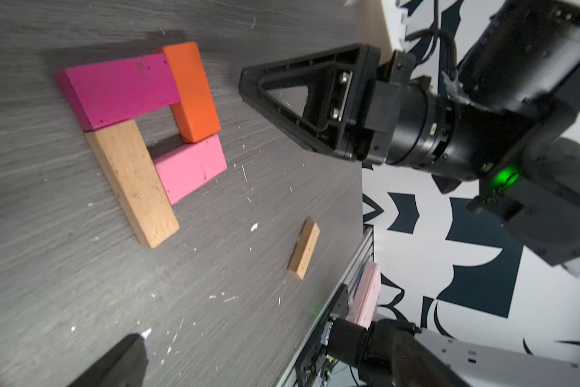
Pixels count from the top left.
**Question:** What size is the magenta block @ <122, 90> along its longest edge? Round it.
**Answer:** 6 centimetres

**Question:** Estimate the camera's range to the table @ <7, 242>. Round it.
**Answer:** 12 centimetres

**Question:** Which one's further back, the tan block @ <134, 182> or the orange block @ <192, 90>?
**Answer:** The orange block

